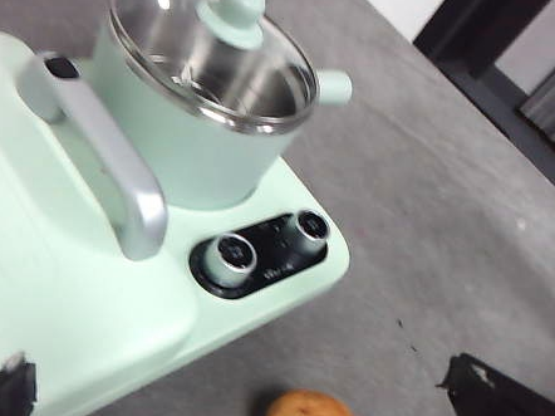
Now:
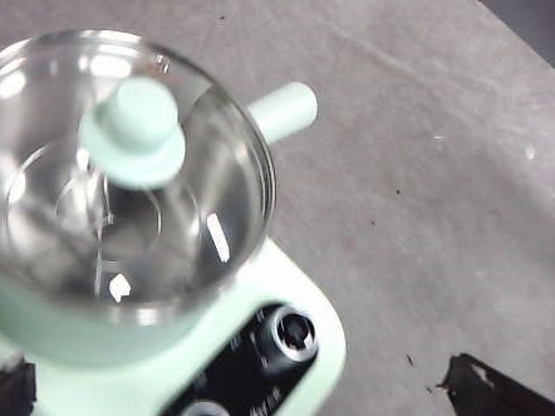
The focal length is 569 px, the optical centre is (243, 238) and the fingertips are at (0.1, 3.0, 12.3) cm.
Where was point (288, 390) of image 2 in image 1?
[299, 268]
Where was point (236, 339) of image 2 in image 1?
[264, 224]
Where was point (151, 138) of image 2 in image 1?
[244, 13]
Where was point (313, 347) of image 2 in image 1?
[323, 241]
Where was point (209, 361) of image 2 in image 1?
[241, 227]
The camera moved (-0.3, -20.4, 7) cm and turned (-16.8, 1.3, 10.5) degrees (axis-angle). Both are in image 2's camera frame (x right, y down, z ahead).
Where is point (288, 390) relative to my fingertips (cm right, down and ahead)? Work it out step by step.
Same point in image 1: (299, 268)
Lens distortion: small
Without the rotation = (299, 268) rotated by (16.8, -1.3, -10.5) degrees = (276, 89)
Shift in y = 89 − 390 = -301 px
Pixels from centre = 89 − 238 = -149 px
Depth = (focal length × move down − pixels from centre × move ahead) / shift = (569 × (-20.4) − (-149) × 7) / (-301) = (-11607.6 − (-1043)) / (-301) = -10564.6 / (-301) = 35.1 cm
Right of the camera = (x − centre x) × depth / focal length = (288 − 243) × 35.1 / 569 = 2.8 cm
Down from the camera = (y − centre y) × depth / focal length = (390 − 238) × 35.1 / 569 = 9.4 cm
From the fingertips = (right, down, depth) − fingertips = (2.8, 9.4, 35.1) − (0.1, 3.0, 12.3) = (2.7, 6.4, 22.8) cm
Between the fingers? no
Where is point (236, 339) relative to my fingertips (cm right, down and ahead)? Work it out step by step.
Same point in image 1: (264, 224)
Lens distortion: small
Without the rotation = (264, 224) rotated by (16.8, -1.3, -10.5) degrees = (233, 49)
Shift in y = 49 − 339 = -290 px
Pixels from centre = 49 − 238 = -189 px
Depth = (focal length × move down − pixels from centre × move ahead) / shift = (569 × (-20.4) − (-189) × 7) / (-290) = (-11607.6 − (-1323)) / (-290) = -10284.6 / (-290) = 35.5 cm
Right of the camera = (x − centre x) × depth / focal length = (236 − 243) × 35.5 / 569 = -0.4 cm
Down from the camera = (y − centre y) × depth / focal length = (339 − 238) × 35.5 / 569 = 6.3 cm
From the fingertips = (right, down, depth) − fingertips = (-0.4, 6.3, 35.5) − (0.1, 3.0, 12.3) = (-0.5, 3.3, 23.2) cm
Between the fingers? no
